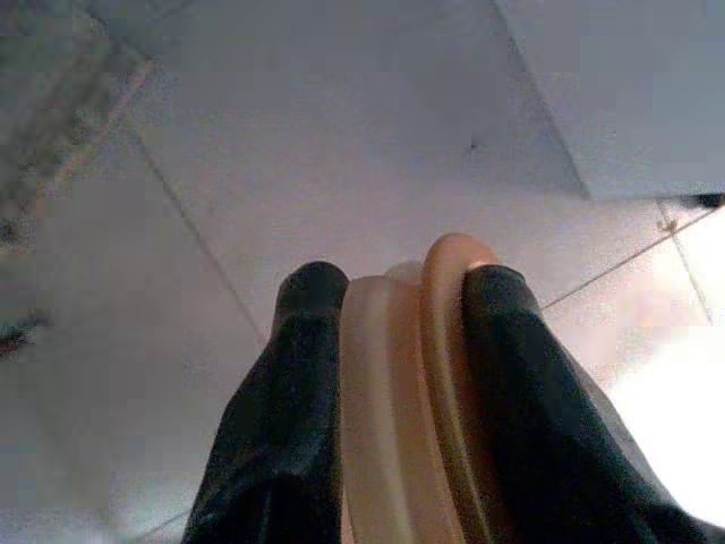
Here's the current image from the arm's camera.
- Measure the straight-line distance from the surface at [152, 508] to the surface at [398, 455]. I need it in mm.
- 784 mm
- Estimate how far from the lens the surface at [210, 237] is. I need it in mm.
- 632 mm
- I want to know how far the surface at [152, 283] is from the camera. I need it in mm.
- 638 mm
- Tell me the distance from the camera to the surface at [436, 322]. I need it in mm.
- 79 mm
